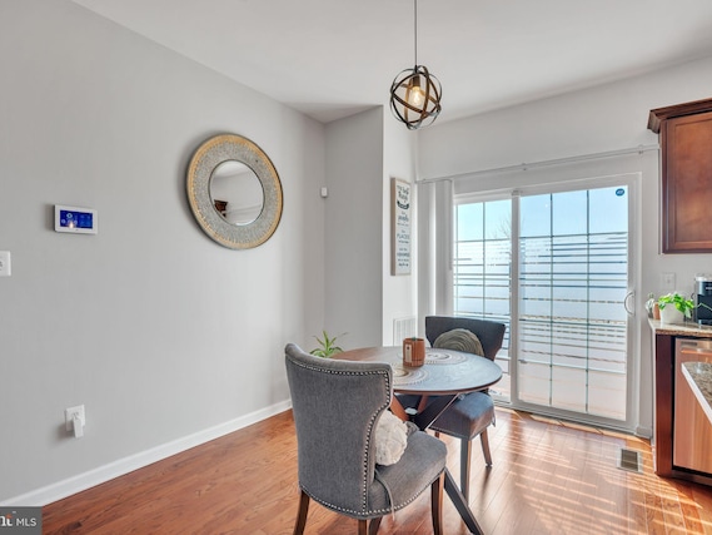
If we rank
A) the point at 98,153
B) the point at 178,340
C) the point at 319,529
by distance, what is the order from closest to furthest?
1. the point at 319,529
2. the point at 98,153
3. the point at 178,340

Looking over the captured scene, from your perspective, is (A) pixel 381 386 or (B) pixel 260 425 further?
(B) pixel 260 425

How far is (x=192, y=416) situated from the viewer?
8.86ft

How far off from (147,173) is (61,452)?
1.66 meters

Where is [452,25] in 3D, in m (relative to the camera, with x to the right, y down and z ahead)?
(0.57, -1.43, 2.28)

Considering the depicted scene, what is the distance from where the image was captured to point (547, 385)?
10.5 feet

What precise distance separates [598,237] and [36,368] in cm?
374

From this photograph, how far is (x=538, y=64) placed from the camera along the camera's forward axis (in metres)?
2.70

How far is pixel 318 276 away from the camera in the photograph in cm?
372

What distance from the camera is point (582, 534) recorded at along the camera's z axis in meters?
1.77

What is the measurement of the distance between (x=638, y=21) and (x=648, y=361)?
223cm

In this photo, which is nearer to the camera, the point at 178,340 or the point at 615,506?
the point at 615,506

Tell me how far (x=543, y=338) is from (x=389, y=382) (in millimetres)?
2410

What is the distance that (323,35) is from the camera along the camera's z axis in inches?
94.8

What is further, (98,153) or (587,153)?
(587,153)

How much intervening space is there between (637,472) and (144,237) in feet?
10.9

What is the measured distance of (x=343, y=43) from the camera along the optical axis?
8.14 feet

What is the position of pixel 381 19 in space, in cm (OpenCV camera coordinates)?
(15, -144, 224)

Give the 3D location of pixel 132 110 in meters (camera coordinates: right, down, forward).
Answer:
(-1.38, -0.96, 2.38)

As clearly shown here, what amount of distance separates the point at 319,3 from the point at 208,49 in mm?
901

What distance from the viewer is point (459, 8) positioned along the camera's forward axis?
214cm

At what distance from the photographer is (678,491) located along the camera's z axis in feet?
6.87

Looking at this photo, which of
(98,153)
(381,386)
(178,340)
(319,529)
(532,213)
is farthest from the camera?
(532,213)
